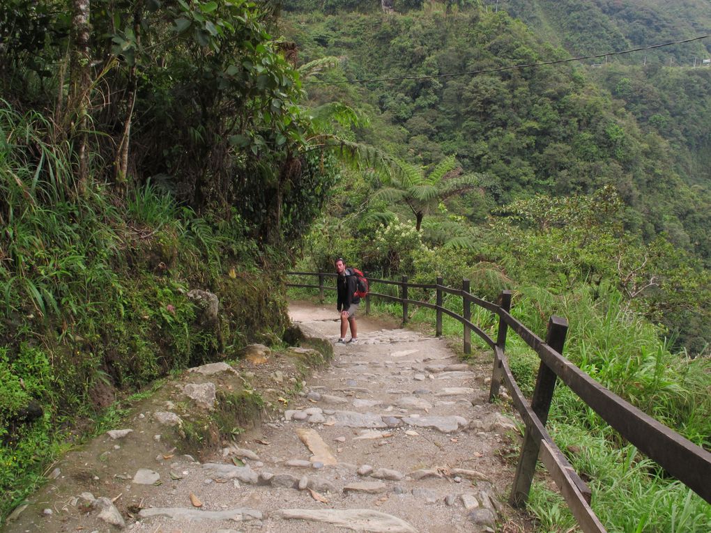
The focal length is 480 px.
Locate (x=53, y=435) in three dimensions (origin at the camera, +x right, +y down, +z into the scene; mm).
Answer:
(-1693, 945, 2662)

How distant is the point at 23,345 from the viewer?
263cm

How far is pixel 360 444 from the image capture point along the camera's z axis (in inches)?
141

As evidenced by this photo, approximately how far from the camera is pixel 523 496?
258 cm

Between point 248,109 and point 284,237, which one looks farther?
point 284,237

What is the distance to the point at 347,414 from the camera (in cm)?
413

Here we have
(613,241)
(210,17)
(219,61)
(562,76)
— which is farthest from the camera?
(562,76)

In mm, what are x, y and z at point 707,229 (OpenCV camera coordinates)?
(24351, -2558, 32906)

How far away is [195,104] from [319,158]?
250 cm

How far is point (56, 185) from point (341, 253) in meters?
12.7

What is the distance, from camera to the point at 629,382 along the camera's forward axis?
4754 millimetres

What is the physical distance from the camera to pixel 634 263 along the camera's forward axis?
1118cm

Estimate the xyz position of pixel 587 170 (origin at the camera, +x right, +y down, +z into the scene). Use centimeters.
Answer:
(1735, -718, 3547)

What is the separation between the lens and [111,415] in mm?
3006

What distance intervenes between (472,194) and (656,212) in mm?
14395

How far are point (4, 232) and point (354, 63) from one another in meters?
49.8

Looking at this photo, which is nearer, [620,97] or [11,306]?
[11,306]

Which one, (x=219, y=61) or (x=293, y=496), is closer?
(x=293, y=496)

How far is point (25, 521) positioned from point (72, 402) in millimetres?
969

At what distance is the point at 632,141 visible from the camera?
38000 mm

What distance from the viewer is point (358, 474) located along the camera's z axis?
3.01 metres

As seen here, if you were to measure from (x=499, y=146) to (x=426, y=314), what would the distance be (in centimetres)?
2900

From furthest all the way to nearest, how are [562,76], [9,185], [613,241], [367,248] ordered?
[562,76]
[367,248]
[613,241]
[9,185]
